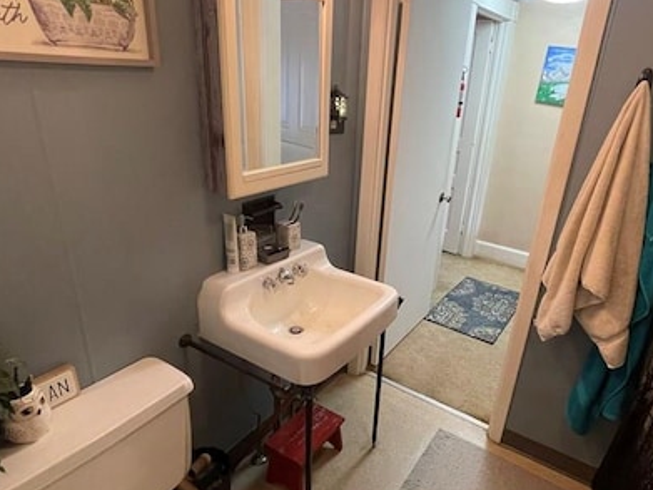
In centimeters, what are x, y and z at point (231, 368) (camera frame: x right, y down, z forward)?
(-35, 48, 171)

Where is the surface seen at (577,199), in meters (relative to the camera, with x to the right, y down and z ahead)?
(0.87, -0.15, 1.38)

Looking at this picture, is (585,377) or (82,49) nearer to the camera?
(82,49)

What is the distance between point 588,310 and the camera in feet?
4.58

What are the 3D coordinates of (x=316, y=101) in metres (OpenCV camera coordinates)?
(-0.02, -0.53, 1.62)

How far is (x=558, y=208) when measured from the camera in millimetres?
1486

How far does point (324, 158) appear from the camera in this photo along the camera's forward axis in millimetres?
1702

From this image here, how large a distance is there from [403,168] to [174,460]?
1.50 m

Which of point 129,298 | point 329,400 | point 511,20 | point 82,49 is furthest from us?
point 511,20

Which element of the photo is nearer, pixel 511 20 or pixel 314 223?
pixel 314 223

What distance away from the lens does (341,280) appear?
1.70 meters

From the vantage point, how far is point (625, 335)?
4.32 feet

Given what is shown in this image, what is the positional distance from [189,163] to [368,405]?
1.49 meters

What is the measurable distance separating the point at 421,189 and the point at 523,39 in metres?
1.95

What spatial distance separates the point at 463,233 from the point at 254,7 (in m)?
3.03

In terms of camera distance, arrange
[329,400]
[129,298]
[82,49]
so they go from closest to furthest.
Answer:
[82,49] → [129,298] → [329,400]

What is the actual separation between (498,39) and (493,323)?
2175mm

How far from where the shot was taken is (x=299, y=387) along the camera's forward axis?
1.39 metres

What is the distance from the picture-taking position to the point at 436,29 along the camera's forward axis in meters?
2.00

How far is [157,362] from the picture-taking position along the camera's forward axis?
133 cm

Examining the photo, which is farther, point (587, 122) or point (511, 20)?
point (511, 20)

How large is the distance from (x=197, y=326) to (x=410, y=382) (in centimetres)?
130

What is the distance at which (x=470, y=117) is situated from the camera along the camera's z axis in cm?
343
